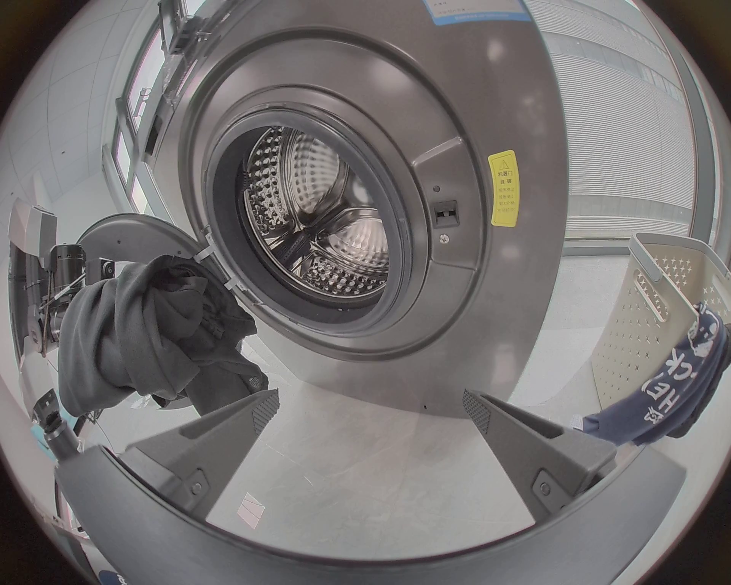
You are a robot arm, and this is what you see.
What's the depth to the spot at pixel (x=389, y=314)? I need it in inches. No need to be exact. 10
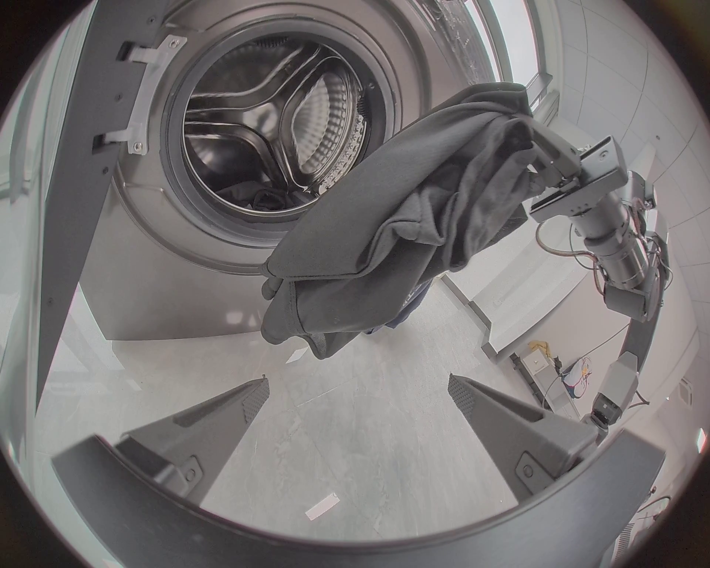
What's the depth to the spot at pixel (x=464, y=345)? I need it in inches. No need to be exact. 52
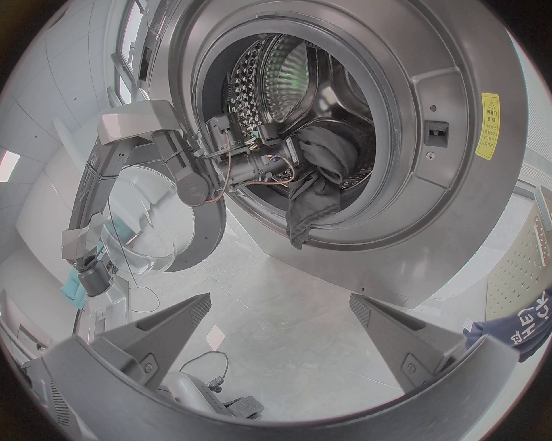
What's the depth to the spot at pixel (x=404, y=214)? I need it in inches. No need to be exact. 6
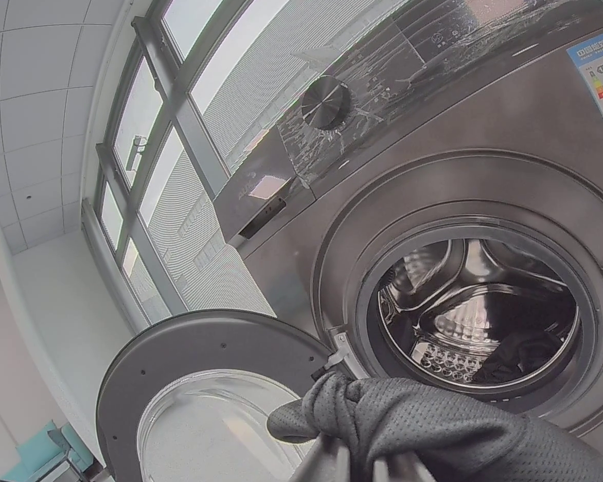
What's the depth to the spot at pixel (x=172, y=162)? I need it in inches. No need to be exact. 76
